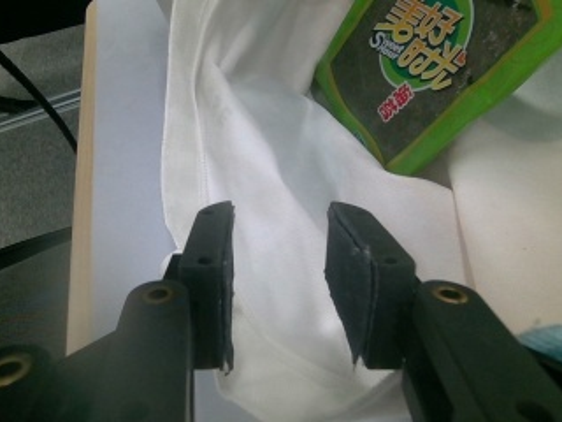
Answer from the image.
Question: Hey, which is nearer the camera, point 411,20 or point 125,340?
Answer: point 125,340

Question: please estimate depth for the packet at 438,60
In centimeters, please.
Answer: 17.8

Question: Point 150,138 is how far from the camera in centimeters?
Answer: 26.4

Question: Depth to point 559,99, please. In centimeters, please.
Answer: 19.7

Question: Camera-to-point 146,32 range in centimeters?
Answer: 31.5

